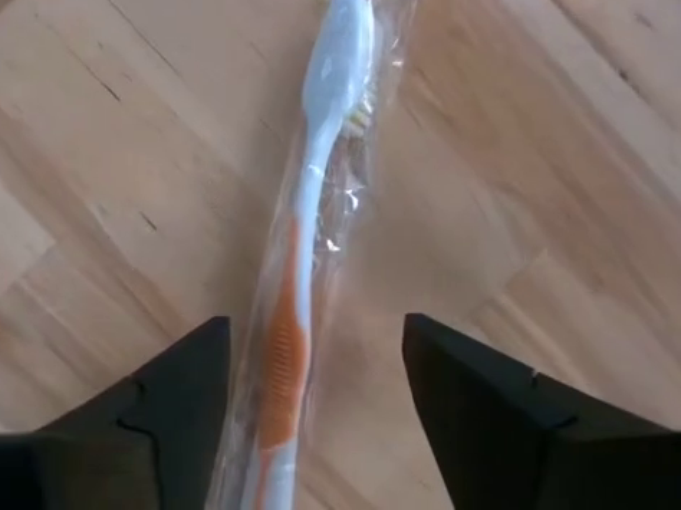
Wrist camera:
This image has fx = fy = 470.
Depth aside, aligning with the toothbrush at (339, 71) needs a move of 0.1 in to the right and 2.2 in up.
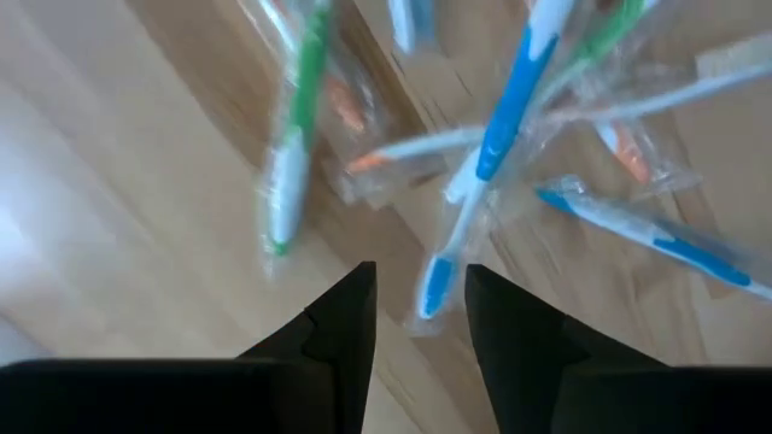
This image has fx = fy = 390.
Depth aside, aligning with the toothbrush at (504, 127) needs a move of 1.5 in to the right and 1.4 in up.
